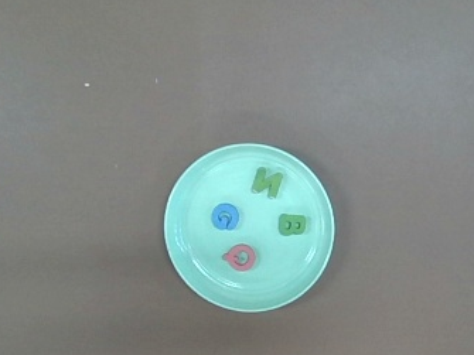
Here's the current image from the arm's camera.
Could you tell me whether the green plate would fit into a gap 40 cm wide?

yep

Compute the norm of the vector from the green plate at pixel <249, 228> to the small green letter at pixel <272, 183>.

6.1 cm

